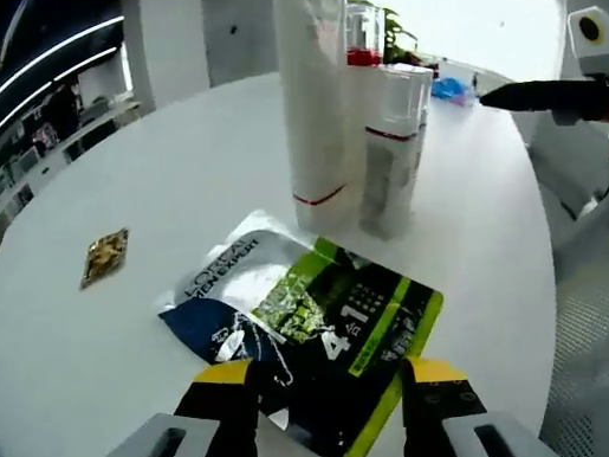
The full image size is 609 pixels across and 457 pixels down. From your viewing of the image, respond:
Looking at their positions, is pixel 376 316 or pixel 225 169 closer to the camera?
pixel 376 316

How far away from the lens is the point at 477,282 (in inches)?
5.76

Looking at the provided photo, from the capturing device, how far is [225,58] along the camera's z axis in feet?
8.320

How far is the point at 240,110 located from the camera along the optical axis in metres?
0.510

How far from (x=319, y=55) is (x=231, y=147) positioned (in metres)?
0.261

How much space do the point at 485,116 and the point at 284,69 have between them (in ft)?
2.306

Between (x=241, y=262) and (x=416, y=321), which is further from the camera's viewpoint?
(x=241, y=262)

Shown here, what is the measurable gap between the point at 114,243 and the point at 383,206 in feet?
0.838

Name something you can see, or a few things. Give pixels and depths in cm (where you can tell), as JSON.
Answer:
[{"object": "bottles", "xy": [393, 141], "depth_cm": 13.0}, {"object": "white table", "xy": [97, 366]}, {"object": "tall white tube", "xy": [312, 94], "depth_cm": 11.9}]

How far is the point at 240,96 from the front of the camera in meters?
0.651

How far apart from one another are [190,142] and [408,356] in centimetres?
43.0

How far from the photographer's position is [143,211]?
0.242 metres

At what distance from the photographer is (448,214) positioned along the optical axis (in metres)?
0.202

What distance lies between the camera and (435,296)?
13.8 cm

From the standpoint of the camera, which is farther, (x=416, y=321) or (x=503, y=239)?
(x=503, y=239)

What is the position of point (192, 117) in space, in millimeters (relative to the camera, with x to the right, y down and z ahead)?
(-282, -281, 539)

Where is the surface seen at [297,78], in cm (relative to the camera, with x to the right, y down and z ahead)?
(-0.5, -7.7, 11.3)

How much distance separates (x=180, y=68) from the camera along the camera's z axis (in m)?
1.976
